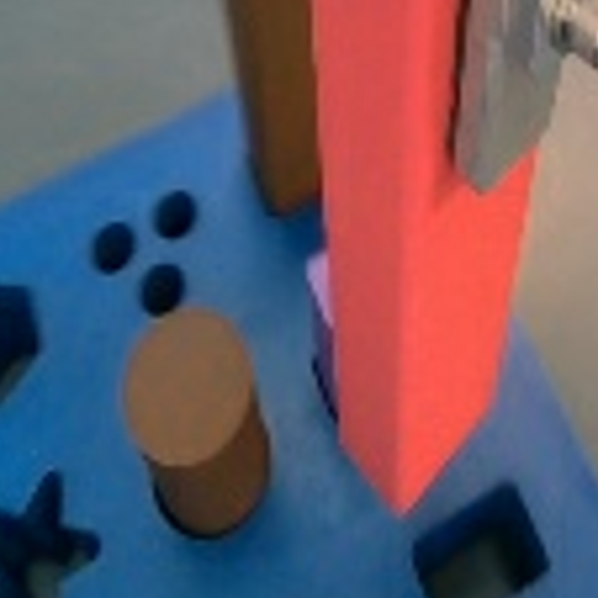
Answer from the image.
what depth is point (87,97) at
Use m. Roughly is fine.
~0.44 meters.
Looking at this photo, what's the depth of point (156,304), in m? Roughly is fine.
~0.35 meters.
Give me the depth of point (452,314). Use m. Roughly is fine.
~0.19 meters.
